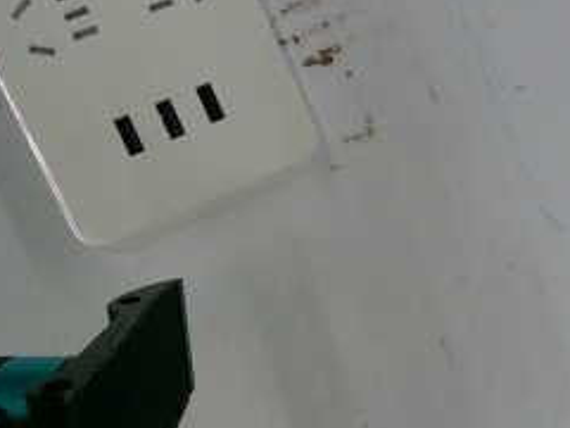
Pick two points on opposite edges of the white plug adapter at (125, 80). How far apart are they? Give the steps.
Real span ≈ 8.4 cm
Edge pixels: (22, 127), (264, 17)
Apparent span = √((264 - 22)² + (127 - 17)²) = 266 px
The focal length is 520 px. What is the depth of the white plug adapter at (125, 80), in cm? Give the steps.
Distance from the camera = focal length · real span / apparent span = 520 · 8.4 / 266 = 16.4 cm
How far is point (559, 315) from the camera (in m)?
0.221
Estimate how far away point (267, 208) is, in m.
0.199
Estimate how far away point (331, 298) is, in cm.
20.4
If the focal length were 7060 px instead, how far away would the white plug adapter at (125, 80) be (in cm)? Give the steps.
Distance from the camera = focal length · real span / apparent span = 7060 · 8.4 / 266 = 222.9 cm
